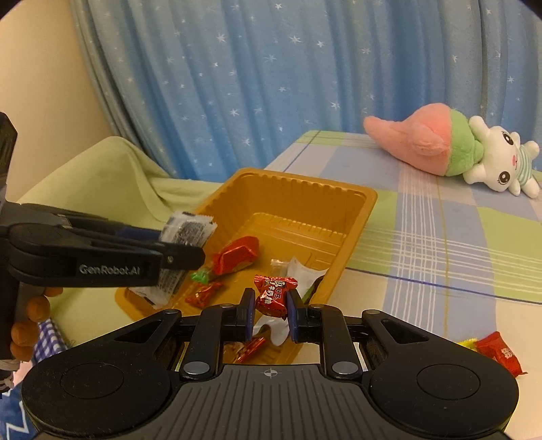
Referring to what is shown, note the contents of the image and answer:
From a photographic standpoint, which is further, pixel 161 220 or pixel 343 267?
pixel 161 220

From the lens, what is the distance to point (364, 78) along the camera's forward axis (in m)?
0.53

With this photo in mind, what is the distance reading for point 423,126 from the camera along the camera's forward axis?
1.111 feet

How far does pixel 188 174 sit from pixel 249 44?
0.68 metres

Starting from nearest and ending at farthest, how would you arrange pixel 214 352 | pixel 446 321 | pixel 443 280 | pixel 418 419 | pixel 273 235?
1. pixel 418 419
2. pixel 214 352
3. pixel 446 321
4. pixel 443 280
5. pixel 273 235

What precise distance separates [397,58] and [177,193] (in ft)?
3.09

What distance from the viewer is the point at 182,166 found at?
3.652 feet

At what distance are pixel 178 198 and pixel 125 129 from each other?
0.48 meters

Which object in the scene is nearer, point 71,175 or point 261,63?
point 261,63

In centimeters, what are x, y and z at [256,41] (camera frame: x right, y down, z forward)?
(-3.9, -55.6, 57.3)

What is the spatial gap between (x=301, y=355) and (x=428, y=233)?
0.24 m

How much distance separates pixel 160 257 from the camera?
132mm

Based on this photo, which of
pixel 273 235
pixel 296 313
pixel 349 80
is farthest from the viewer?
pixel 349 80

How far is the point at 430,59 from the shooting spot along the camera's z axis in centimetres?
44.2

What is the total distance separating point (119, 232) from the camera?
7.10 inches

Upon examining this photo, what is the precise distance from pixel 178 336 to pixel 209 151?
1.03 meters

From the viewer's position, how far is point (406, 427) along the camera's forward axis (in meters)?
0.03

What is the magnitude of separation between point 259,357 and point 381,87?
2.175 ft

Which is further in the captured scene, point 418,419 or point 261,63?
point 261,63

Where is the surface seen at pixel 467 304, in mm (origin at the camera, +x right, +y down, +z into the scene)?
(225, 81, 216)

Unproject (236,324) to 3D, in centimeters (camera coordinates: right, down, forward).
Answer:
(-1.3, 3.4, 9.1)

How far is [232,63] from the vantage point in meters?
0.64

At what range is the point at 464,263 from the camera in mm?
254
